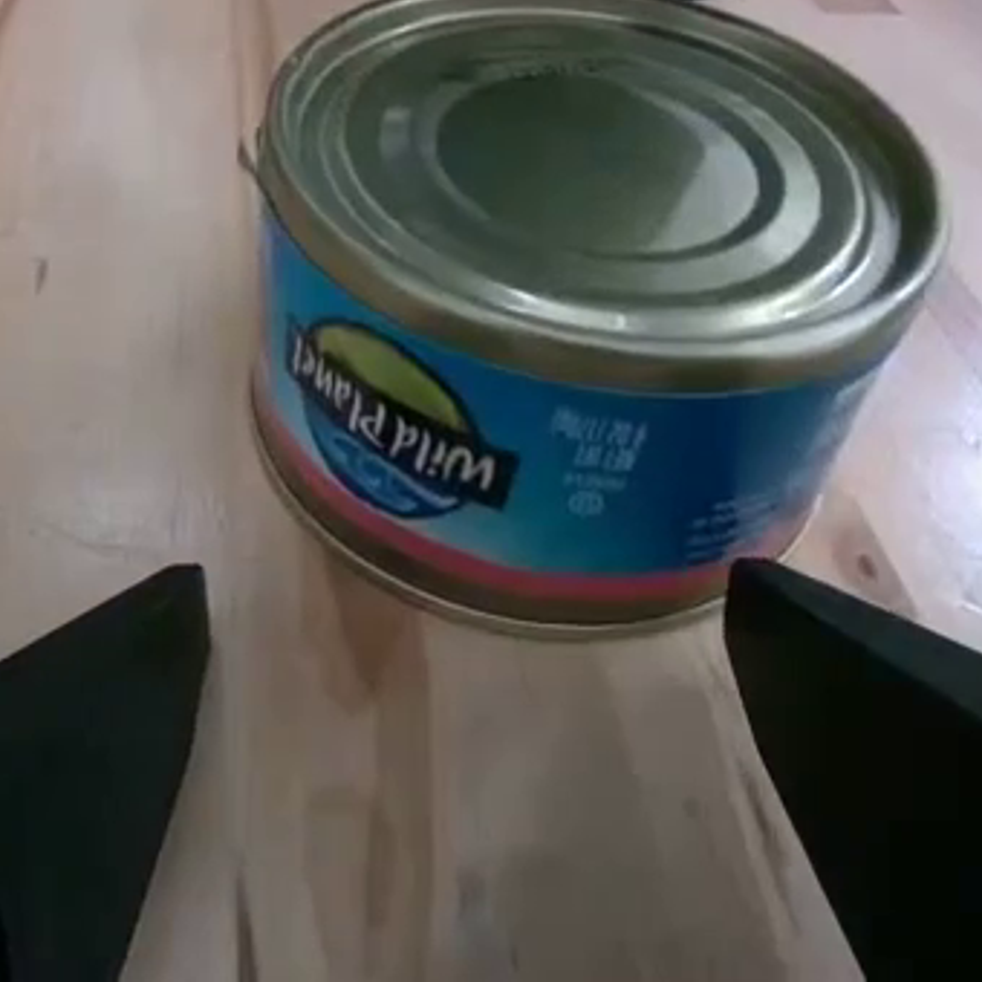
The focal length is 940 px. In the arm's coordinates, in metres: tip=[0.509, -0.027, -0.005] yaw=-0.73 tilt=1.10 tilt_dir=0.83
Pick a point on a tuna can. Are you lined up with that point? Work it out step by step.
Tuna can: at (593, 290)
Where the gripper would land, going straight down: (491, 615)
Offset right in the image: about 0.007 m
Offset up in the image: about 0.014 m
Image right, in the arm's axes = (cos(yaw), sin(yaw)) = (cos(-0.73), sin(-0.73)) = (0.745, -0.667)
Image up, in the arm's axes = (-sin(yaw), cos(yaw)) = (0.667, 0.745)
Move = offset right * image right + offset up * image up = 0.007 * (0.745, -0.667) + 0.014 * (0.667, 0.745) = (0.015, 0.006) m
New position = tip + move = (0.509, -0.027) + (0.015, 0.006) = (0.524, -0.021) m
Length of the move = sqrt(0.015^2 + 0.006^2) = 0.016 m
Lined up (within 0.02 m)? 0.016 < 0.02, so yes
